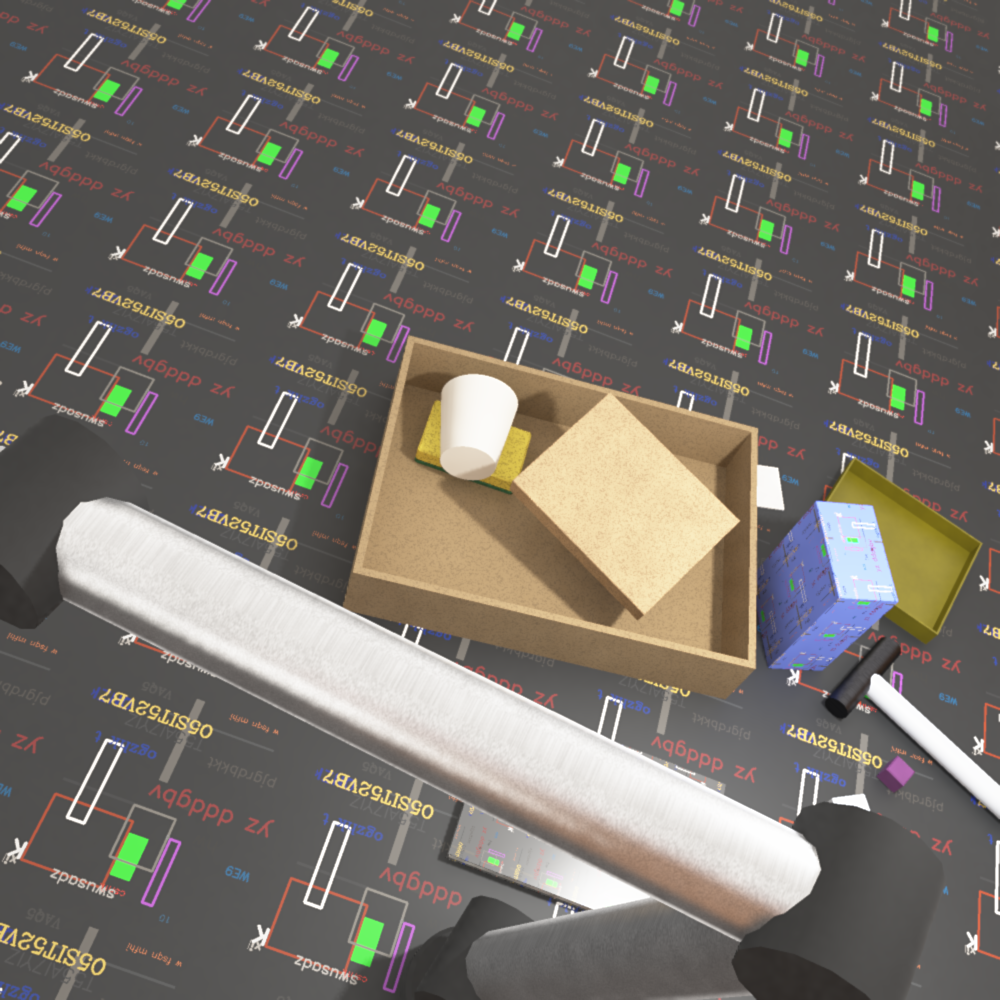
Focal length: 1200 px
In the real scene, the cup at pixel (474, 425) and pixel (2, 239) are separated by 1.9 feet, point to point.
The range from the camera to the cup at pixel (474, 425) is 4.1 feet.
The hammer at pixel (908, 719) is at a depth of 4.1 feet.
